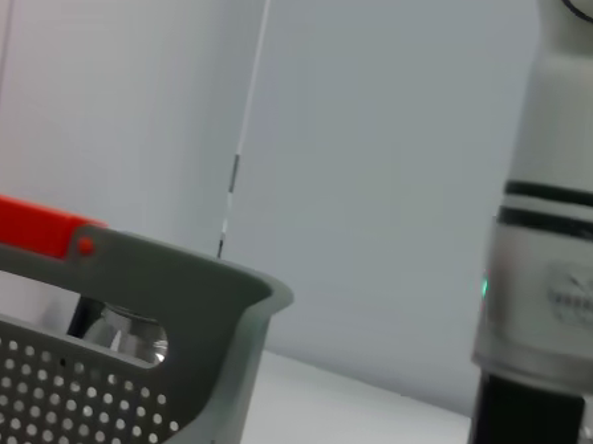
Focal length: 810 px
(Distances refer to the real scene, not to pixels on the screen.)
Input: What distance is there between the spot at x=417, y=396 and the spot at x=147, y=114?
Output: In the real scene, the spot at x=417, y=396 and the spot at x=147, y=114 are separated by 42.3 cm, point to point.
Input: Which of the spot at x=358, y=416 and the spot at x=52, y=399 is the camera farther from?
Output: Of the spot at x=358, y=416 and the spot at x=52, y=399, the more remote from the camera is the spot at x=358, y=416.
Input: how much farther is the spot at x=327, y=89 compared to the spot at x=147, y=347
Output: Behind the spot at x=147, y=347, at a greater camera distance, sits the spot at x=327, y=89, by 30.7 cm.
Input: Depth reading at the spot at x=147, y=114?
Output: In camera coordinates, the spot at x=147, y=114 has a depth of 71.9 cm.
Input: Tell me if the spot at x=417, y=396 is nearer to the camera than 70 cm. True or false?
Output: False
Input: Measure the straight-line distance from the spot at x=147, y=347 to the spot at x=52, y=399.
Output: From the spot at x=147, y=347 to the spot at x=52, y=399 it is 14.7 cm.
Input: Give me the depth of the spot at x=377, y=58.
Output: Looking through the camera, the spot at x=377, y=58 is about 86.2 cm away.
